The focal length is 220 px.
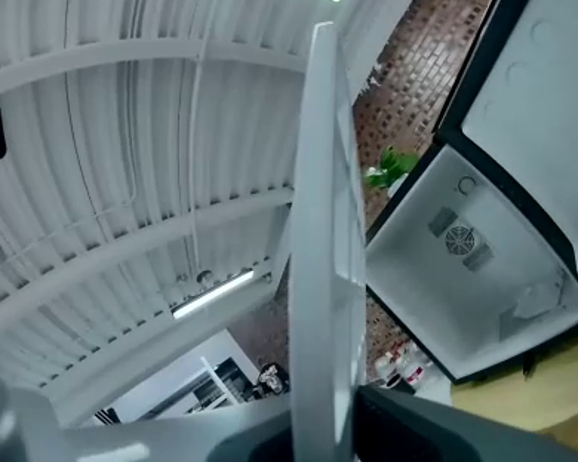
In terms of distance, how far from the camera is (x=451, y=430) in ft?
0.132

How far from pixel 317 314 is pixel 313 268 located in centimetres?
1.4

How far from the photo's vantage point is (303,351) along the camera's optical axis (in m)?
0.059

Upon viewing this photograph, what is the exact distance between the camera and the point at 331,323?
0.197 ft

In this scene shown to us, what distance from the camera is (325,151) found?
78mm

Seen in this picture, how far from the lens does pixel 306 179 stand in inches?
2.98

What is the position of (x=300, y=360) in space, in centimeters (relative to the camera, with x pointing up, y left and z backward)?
(-3.7, -0.2, -5.9)

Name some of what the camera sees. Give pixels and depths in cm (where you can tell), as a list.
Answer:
- shelf [326, 271]: 6.5 cm
- fridge [476, 271]

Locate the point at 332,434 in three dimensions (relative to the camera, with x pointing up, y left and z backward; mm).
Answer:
(-61, -9, -50)

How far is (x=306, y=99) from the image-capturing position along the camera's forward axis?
8.7cm

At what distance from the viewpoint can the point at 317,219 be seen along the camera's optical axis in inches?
2.77

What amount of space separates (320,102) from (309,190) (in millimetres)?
39

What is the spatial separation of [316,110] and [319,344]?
0.274 feet

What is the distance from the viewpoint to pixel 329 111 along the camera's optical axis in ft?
0.273
